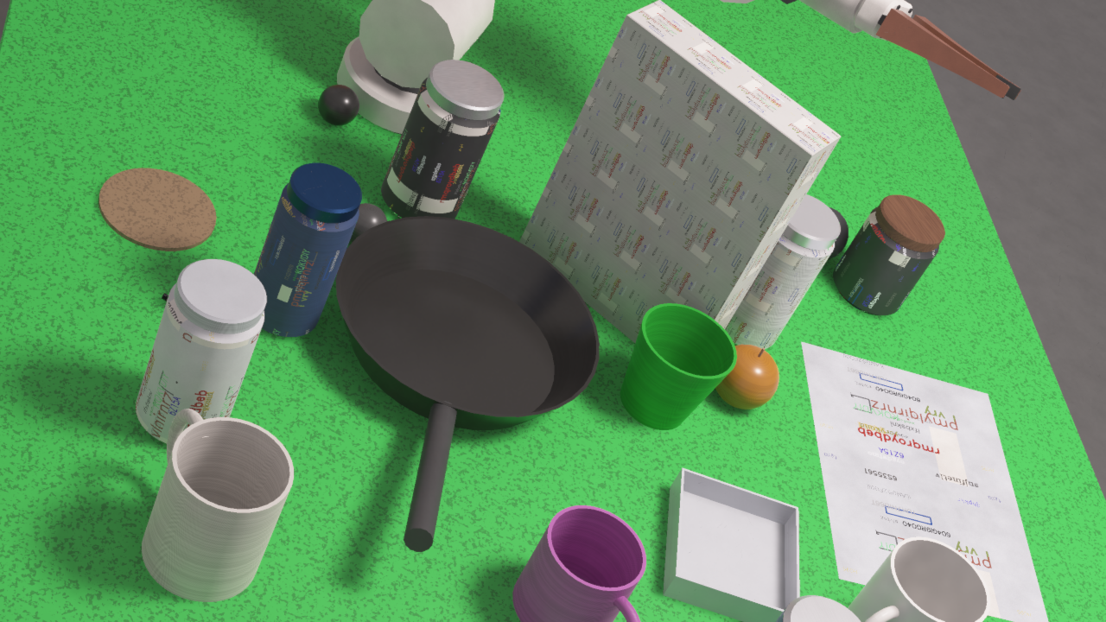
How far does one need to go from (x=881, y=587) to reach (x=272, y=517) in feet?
1.628

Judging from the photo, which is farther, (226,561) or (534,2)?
(534,2)

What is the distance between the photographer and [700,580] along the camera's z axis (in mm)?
1437

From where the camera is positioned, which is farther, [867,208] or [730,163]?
[867,208]

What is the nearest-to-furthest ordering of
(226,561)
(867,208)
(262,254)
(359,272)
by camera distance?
(226,561)
(262,254)
(359,272)
(867,208)

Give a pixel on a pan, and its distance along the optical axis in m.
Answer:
[461,335], 1.543 m

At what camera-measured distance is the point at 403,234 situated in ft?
5.134

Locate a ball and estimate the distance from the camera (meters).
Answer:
(338, 104), 1.670 meters

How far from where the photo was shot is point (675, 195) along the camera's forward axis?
153.5 cm

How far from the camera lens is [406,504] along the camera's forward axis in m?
1.384

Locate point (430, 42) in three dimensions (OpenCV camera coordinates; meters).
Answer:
(-0.116, -0.255, 1.657)

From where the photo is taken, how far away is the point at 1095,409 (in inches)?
120.12

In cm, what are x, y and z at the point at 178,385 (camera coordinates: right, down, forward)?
(-27.7, 5.5, 129.3)

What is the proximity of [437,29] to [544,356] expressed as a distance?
33.3cm

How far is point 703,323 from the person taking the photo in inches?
61.39

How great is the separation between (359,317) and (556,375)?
0.596ft

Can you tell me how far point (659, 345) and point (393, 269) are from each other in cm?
24.9

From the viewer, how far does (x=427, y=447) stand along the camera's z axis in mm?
1365

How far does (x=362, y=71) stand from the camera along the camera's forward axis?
1717 mm
